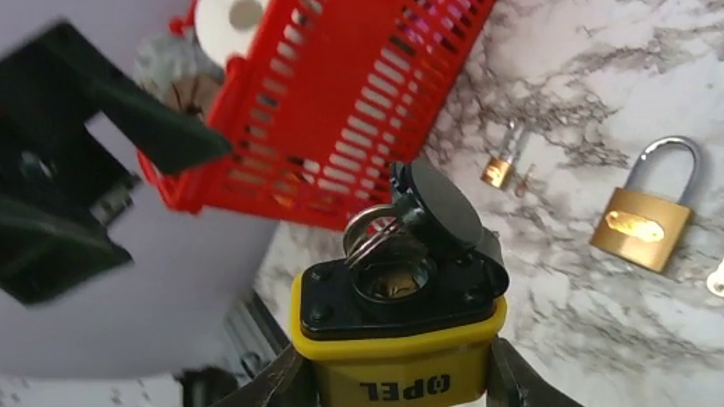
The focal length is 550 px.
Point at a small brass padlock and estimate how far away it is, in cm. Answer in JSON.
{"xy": [642, 227], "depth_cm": 40.6}
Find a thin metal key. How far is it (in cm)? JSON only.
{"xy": [723, 283], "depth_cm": 37.0}
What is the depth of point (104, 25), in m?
0.689
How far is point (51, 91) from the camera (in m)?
0.304
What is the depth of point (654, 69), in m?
0.449
